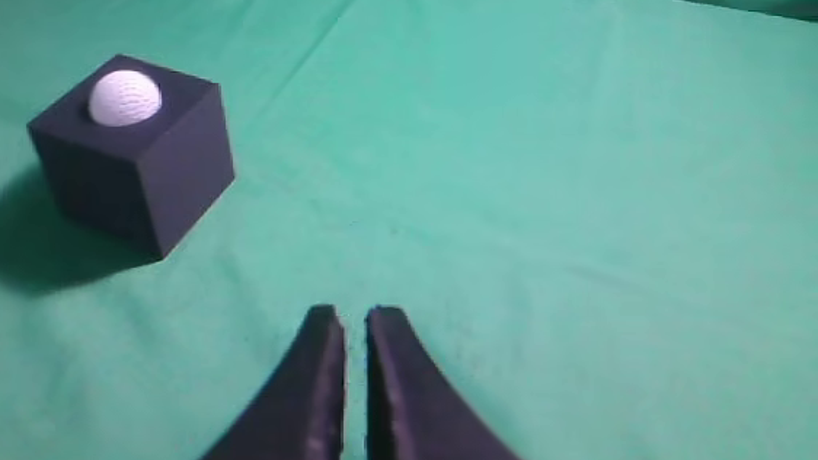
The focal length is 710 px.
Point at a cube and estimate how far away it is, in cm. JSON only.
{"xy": [137, 157], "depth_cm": 39.4}
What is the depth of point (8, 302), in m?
0.426
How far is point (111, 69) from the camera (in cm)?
45.6
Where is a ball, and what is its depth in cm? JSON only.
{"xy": [124, 98], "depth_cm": 41.7}
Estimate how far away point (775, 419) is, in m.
0.359
